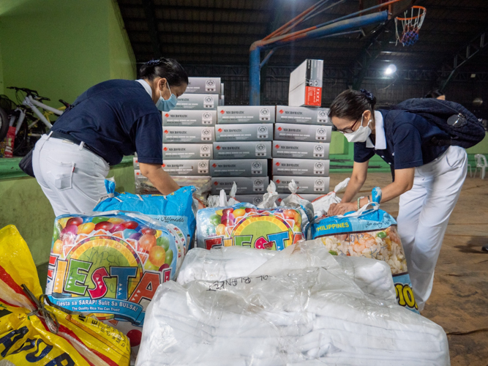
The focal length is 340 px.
Is the breadth of the plastic bag of groceries @ (112,265) smaller than 20 centimeters? (Y/N) Answer: N
I'd like to know the distance between the sack of rice @ (368,244) and the plastic bag of groceries @ (112,265). Round it. Answer: 82 centimeters
From where the camera stands, is the white trousers @ (429,217) or the cardboard box @ (242,150) closer? Answer: the white trousers
